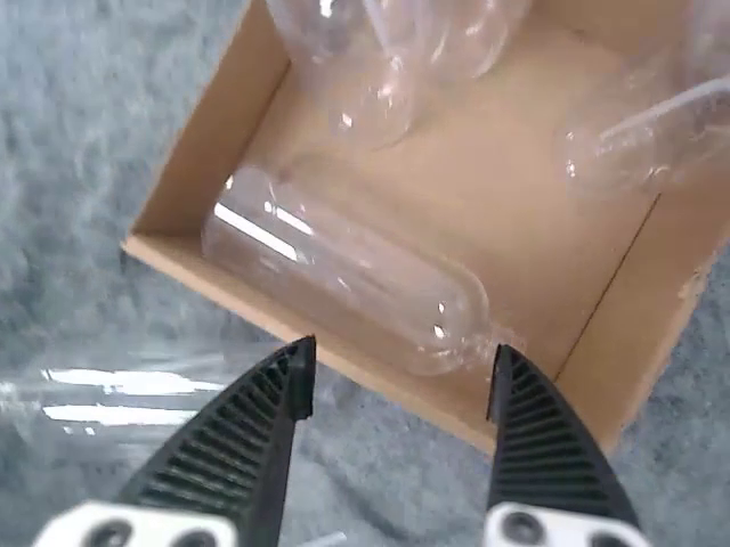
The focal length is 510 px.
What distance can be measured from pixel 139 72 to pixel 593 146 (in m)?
0.197

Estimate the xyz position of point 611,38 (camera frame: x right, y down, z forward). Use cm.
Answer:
(9.2, -9.2, 20.2)

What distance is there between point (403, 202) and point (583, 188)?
0.243ft

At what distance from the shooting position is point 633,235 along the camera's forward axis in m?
0.212

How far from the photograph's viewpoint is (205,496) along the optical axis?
0.084m

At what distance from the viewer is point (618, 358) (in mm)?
174

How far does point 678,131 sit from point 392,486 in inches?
7.17

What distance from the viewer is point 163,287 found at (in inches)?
8.55

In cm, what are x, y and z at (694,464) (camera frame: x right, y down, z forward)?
(12.8, 7.7, 20.8)

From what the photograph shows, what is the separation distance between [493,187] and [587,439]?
13.7cm

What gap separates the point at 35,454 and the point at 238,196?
0.443 feet

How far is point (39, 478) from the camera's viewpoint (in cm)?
21.1

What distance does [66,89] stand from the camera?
22.6 centimetres

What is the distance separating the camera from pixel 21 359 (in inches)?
8.46

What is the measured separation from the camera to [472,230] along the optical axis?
21.5 cm

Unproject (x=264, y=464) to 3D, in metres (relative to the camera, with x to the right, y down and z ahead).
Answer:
(-0.020, 0.034, 0.093)

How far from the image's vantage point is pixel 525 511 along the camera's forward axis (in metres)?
0.077

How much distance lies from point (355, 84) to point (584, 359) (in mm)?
144
